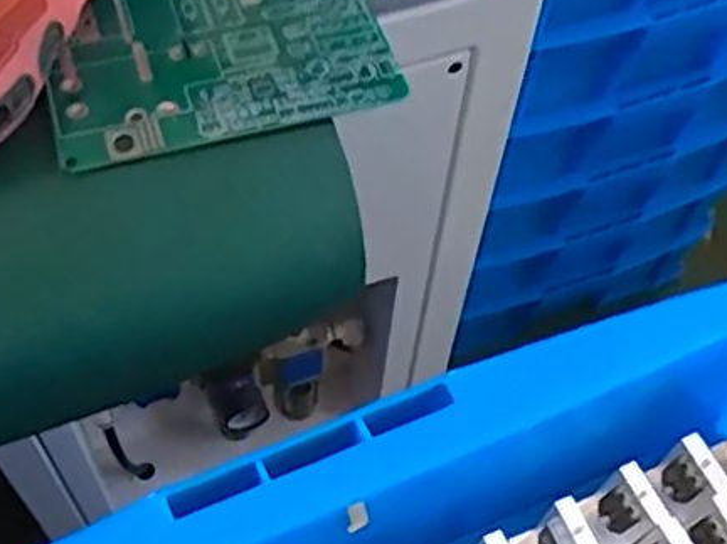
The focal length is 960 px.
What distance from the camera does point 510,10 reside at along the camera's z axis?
58.3cm

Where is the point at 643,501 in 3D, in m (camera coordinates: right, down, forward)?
(0.106, 0.088, 0.366)

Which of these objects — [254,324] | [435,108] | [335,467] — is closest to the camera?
[335,467]

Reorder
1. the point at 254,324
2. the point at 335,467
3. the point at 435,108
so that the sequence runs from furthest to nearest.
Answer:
the point at 435,108
the point at 254,324
the point at 335,467

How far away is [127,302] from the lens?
1.107ft

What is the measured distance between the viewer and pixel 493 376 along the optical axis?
347mm

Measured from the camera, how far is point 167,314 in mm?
344

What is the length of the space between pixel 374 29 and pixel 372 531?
18.5 centimetres

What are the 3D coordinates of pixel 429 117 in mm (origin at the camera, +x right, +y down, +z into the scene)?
(41, -97, 638)

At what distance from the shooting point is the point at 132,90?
0.337 metres

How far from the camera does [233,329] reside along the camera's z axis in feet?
1.176

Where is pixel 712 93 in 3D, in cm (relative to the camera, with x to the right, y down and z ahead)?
(36.2, -18.1, 106.5)

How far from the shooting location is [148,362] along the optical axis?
353mm

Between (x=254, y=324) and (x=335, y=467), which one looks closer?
(x=335, y=467)

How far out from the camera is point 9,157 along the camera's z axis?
0.318m

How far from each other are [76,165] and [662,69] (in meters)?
0.791

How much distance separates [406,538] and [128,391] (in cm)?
12.7

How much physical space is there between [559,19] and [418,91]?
0.307m

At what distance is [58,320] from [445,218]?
434mm

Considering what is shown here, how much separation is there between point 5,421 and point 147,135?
0.390ft

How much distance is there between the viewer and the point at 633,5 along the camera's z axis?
35.35 inches
